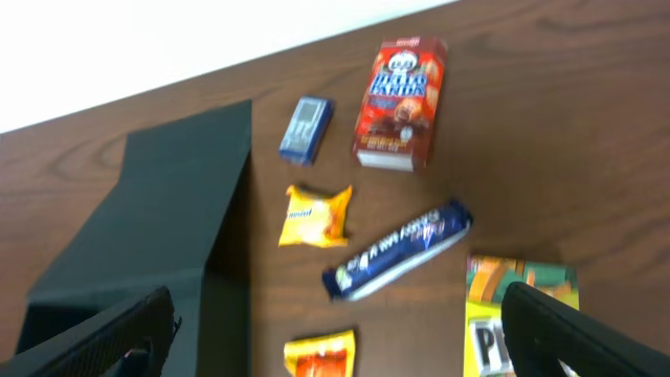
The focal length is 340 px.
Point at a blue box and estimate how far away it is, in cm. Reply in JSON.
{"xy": [312, 113], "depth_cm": 38.6}
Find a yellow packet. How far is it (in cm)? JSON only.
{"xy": [315, 214], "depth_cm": 32.9}
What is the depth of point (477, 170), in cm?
33.2
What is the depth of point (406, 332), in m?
0.296
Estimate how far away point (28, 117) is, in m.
0.569
